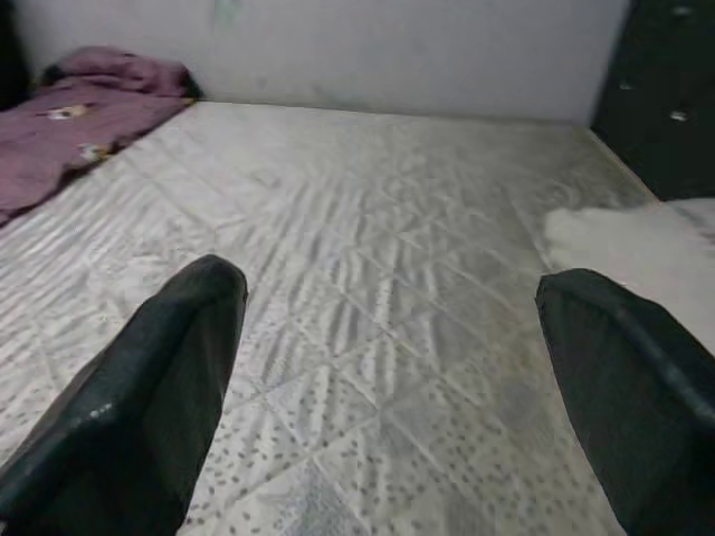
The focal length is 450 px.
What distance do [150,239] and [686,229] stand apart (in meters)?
0.839

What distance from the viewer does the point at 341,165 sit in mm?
1107

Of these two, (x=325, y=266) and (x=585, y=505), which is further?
(x=325, y=266)

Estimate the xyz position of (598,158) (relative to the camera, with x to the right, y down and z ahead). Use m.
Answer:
(0.633, -0.278, 1.207)

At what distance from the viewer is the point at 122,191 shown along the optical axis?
0.963 m

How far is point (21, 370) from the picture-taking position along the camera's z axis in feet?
1.859

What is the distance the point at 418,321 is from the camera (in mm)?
664

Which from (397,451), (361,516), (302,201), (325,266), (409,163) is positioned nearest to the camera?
(361,516)

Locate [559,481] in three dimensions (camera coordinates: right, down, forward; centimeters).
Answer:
(20.8, 22.9, 47.3)

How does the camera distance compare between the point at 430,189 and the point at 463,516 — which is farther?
the point at 430,189

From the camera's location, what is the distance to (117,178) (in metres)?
1.018

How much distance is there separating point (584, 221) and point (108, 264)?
2.602ft

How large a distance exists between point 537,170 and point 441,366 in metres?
0.729

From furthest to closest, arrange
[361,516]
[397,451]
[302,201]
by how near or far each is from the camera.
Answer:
[302,201] > [397,451] > [361,516]

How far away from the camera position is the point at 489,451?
1.633 feet

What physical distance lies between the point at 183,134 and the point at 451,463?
112.0 centimetres

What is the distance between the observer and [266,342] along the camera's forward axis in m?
0.616

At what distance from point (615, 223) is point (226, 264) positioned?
2.442 ft

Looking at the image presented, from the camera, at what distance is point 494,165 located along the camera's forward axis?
1.144 m

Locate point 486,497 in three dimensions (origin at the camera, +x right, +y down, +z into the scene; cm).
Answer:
(12.7, 23.7, 45.6)

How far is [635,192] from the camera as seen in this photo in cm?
104.4

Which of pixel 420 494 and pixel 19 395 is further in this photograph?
pixel 19 395

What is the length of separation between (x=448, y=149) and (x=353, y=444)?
3.020 feet
